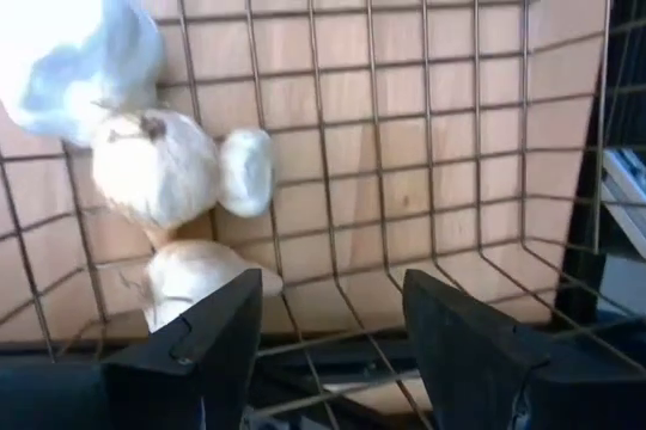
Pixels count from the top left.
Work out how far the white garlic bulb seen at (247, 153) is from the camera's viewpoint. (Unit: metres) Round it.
Roughly 0.15 metres.
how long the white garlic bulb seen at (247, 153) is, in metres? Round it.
Roughly 0.04 metres.
